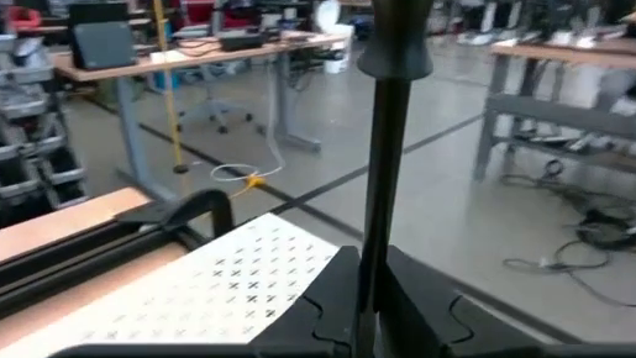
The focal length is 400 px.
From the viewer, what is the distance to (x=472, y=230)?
6.576ft

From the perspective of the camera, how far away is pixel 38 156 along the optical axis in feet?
5.624

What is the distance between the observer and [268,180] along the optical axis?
2.451 metres

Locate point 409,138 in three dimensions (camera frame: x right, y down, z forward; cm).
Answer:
(71.9, -31.2, 314.6)

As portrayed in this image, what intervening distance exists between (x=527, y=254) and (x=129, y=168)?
7.544 ft

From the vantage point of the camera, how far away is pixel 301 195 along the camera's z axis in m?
2.291

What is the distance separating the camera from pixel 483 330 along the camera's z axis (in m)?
0.060

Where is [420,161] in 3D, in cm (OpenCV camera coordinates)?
(70.8, -12.1, 275.9)

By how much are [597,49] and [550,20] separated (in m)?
0.320

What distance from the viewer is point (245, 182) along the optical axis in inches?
96.63

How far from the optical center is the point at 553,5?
2165 millimetres

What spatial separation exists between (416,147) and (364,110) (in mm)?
900

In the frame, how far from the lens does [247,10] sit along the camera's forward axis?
10.085 ft

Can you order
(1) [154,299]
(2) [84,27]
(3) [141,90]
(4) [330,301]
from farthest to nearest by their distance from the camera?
(3) [141,90]
(2) [84,27]
(1) [154,299]
(4) [330,301]

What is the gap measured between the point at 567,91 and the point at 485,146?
728 mm

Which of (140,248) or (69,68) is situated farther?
(69,68)

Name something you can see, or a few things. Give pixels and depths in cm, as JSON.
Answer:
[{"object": "short black candlestick holder", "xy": [389, 154], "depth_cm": 7.7}]

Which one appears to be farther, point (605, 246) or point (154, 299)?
point (605, 246)
